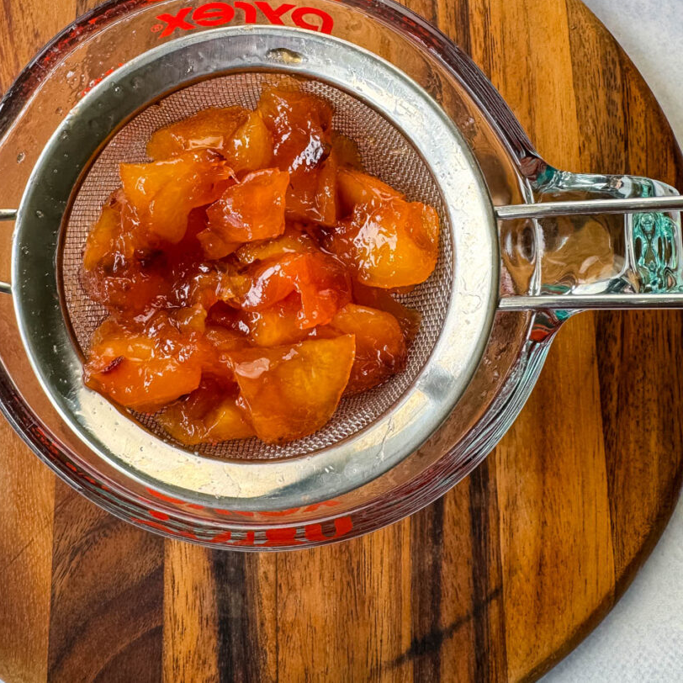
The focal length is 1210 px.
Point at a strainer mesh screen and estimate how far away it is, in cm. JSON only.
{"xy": [374, 159], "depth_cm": 28.6}
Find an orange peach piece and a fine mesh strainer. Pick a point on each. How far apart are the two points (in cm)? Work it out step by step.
Orange peach piece: at (293, 386), depth ≈ 25.4 cm
Fine mesh strainer: at (383, 154), depth ≈ 28.2 cm
Difference in the image plane ≈ 5.6 cm
Depth difference = 28.2 - 25.4 = 2.8 cm
Straight-line distance = sqrt(difference in the image plane^2 + depth difference^2) = sqrt(5.6^2 + 2.8^2) = 6.3 cm
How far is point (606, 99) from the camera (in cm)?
29.9
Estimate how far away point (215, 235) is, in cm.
26.4
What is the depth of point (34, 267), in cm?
26.4
